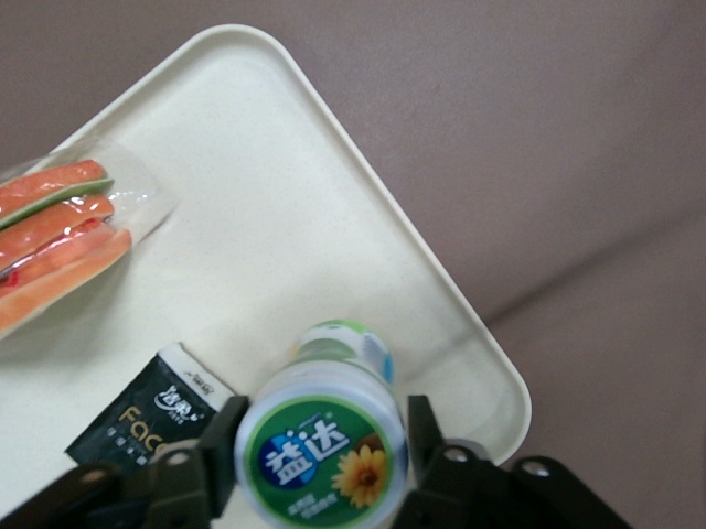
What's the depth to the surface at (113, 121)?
Roughly 217mm.
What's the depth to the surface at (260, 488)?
Roughly 127mm.
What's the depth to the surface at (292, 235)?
Roughly 223mm.
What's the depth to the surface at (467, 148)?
Roughly 218mm.
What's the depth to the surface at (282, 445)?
Roughly 126mm.
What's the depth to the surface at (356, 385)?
Roughly 128mm.
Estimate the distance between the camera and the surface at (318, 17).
Roughly 214mm.
